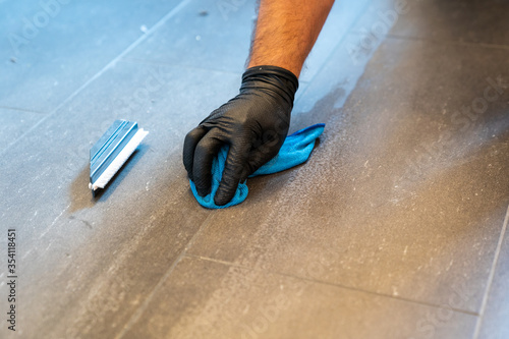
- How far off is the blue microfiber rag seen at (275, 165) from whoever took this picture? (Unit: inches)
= 37.5
